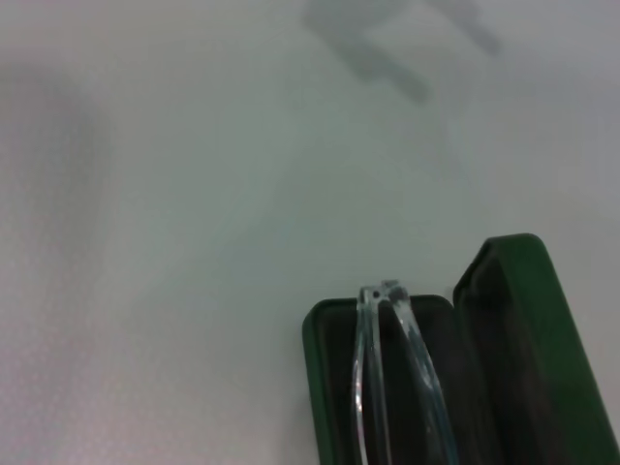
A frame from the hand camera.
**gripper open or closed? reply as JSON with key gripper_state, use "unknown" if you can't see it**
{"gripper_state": "unknown"}

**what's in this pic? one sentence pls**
An open dark green case with what look like clear-framed glasses inside, on a pale surface.

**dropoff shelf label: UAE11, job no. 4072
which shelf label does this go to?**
UAE11

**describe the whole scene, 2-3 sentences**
A dark green case sits open at the lower right, running off the bottom of the frame, with clear, glossy arms like those of folded glasses inside. The rest of the view is a plain pale surface. There are soft grey shadows near the top and along the left, and the image is a bit blurry.

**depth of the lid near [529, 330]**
Its depth is about 7.1 inches.

